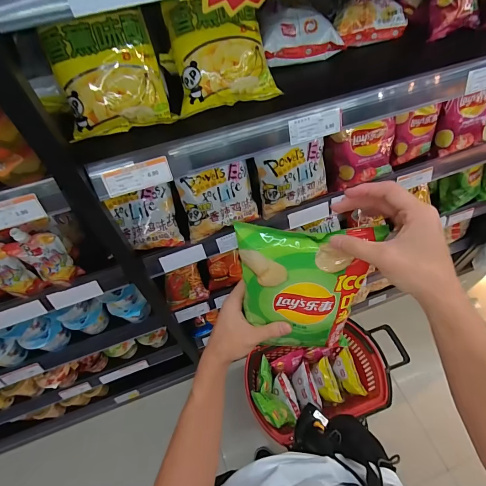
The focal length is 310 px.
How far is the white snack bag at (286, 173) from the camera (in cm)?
65.4
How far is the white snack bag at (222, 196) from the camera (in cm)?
64.2
